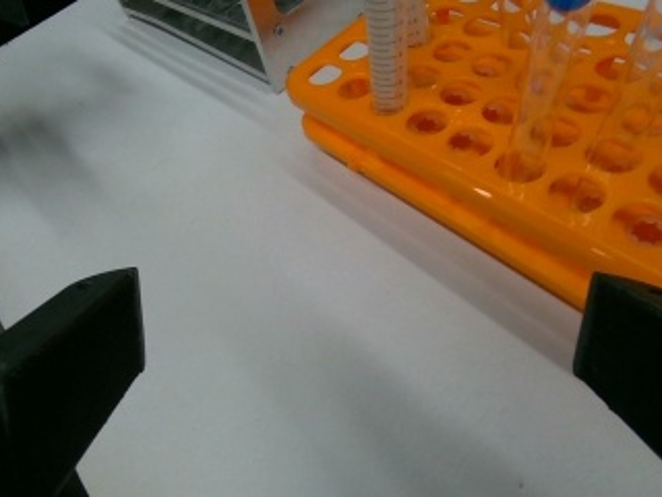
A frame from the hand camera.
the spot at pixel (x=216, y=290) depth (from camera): 9.1 inches
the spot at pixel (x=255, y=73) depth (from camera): 12.5 inches
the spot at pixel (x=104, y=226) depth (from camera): 10.9 inches
